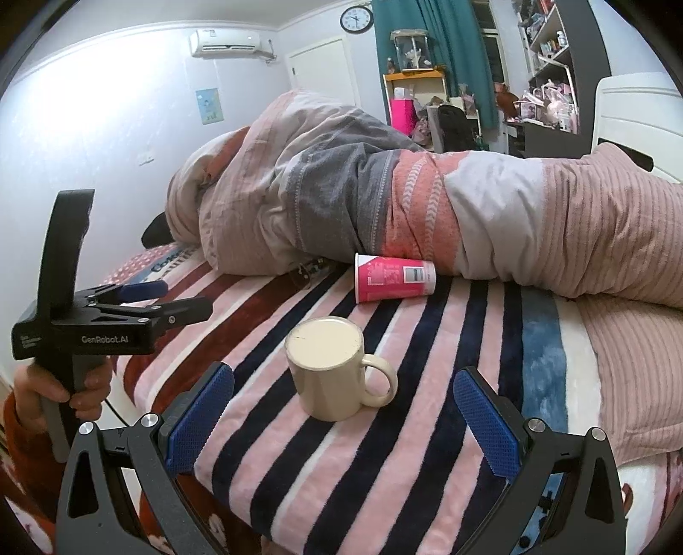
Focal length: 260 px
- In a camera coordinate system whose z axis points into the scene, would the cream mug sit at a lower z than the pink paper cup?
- Yes.
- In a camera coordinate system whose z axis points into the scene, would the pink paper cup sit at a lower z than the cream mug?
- No.
